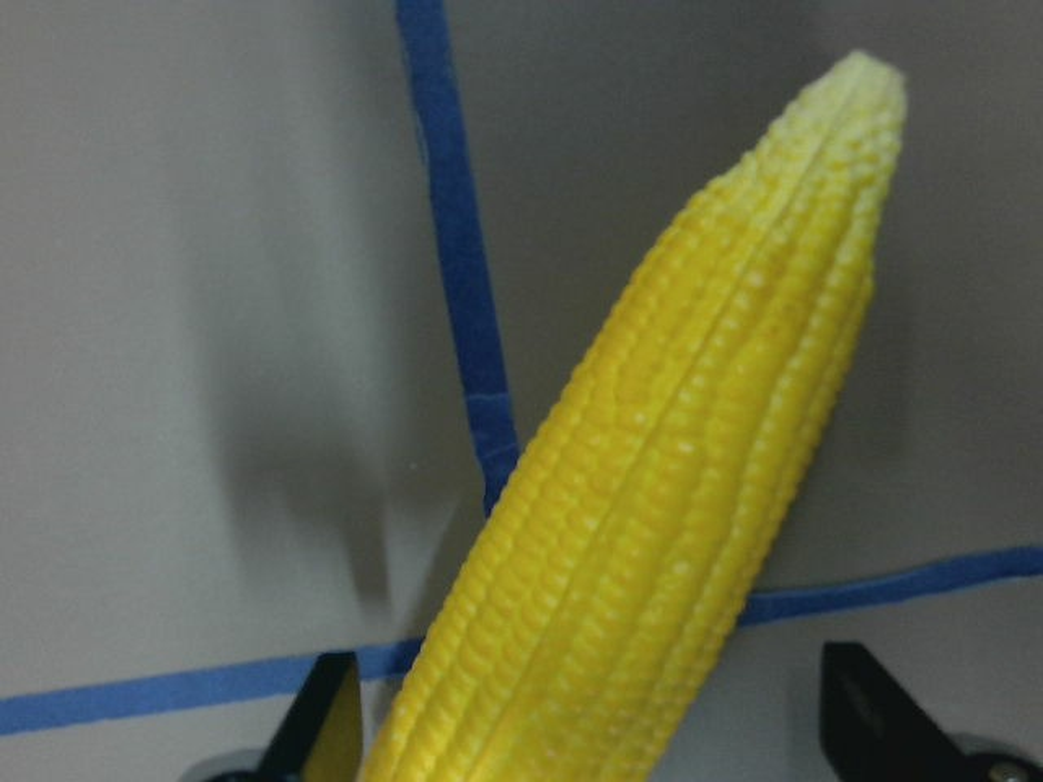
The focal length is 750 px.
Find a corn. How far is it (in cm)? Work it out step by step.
Pixel: (716, 424)
Edges: (563, 391), (787, 508)
Size in pixels = √((787 − 563)² + (508 − 391)²) = 253 px
True size ≈ 4.6 cm
Distance = focal length × true size ÷ size in pixels = 750 × 4.6 ÷ 253 = 13.6 cm
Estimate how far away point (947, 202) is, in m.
0.162
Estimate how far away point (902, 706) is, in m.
0.119
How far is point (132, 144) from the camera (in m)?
0.157
